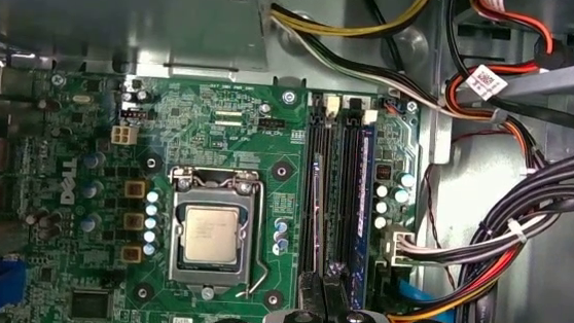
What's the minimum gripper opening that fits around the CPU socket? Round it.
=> About 5 centimeters, judging by the image.
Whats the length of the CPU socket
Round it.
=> About 7 centimeters, I think.
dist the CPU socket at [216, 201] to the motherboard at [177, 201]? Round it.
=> About 2 centimeters.
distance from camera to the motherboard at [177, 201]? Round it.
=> Around 23 centimeters.
